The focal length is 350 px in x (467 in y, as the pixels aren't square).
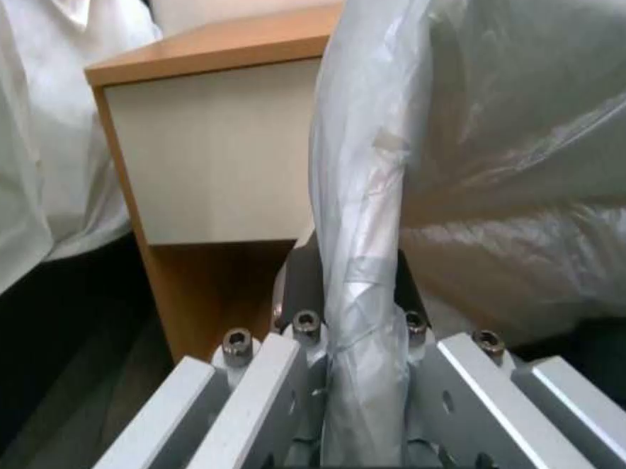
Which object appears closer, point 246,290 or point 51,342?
point 51,342

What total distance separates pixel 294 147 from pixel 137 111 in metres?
0.172

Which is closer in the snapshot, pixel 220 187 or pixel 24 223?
pixel 24 223

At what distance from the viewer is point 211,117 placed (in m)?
0.354

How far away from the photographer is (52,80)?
1.292 ft

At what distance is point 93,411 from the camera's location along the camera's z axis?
548mm

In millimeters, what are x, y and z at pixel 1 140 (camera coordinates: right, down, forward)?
(-224, -51, 242)

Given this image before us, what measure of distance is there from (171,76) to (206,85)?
0.114ft

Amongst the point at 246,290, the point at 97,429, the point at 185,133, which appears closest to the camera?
the point at 185,133

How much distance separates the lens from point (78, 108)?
0.412 m

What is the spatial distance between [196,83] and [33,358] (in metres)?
0.297

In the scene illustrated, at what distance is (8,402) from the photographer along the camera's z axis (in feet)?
1.162

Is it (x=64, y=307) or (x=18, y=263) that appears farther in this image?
(x=64, y=307)

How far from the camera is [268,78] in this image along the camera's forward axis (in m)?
0.330

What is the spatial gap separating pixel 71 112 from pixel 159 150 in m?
0.127

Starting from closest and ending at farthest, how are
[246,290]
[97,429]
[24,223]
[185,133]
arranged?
[24,223]
[185,133]
[97,429]
[246,290]

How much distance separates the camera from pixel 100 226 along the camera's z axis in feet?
1.435

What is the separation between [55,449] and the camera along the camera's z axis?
1.458ft

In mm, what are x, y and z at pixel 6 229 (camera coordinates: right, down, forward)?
(-247, -3, 272)

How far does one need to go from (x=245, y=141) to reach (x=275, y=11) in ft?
1.129

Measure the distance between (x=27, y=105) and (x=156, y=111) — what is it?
0.123 m

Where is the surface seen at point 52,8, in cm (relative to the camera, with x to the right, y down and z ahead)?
(-31.5, -20.6, 40.9)

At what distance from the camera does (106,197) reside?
17.49 inches
